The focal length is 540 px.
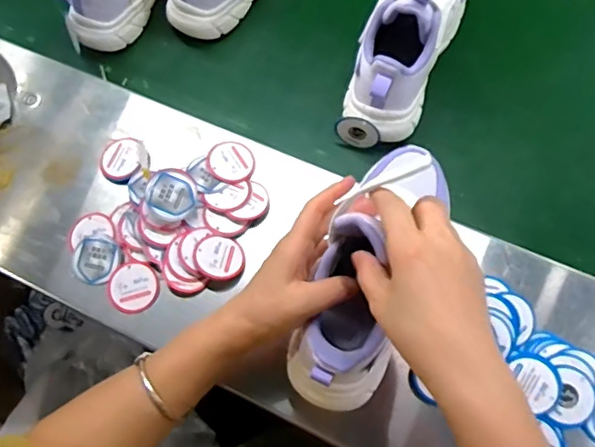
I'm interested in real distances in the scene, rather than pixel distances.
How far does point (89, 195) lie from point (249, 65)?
238mm

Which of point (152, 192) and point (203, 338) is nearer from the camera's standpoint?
point (203, 338)

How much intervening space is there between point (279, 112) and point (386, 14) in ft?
0.516

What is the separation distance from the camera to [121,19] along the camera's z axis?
0.620 metres

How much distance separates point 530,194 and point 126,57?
0.490 m

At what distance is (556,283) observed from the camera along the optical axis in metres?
0.511

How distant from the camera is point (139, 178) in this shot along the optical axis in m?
0.545

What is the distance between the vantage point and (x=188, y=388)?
422 mm

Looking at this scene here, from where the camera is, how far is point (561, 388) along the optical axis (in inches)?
18.23

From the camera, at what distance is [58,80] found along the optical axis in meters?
0.600

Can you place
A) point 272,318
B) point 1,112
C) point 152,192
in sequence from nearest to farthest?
point 272,318, point 152,192, point 1,112

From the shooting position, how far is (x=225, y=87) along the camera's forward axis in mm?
629

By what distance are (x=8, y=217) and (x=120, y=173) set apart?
0.127 m

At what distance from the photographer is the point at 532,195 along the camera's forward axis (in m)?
0.573

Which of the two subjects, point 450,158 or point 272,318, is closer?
point 272,318

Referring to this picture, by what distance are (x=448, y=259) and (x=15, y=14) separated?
752mm

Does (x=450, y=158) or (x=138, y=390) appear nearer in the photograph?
(x=138, y=390)

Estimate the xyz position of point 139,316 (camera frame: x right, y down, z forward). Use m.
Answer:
(-0.152, 0.089, 0.514)

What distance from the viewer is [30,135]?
59.1 cm

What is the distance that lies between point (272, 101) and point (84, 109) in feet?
0.678

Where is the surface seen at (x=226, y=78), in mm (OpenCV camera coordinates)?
(-85, -170, 632)

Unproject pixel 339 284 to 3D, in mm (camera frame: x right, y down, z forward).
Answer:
(32, 46, 416)

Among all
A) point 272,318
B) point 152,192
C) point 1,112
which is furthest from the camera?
point 1,112
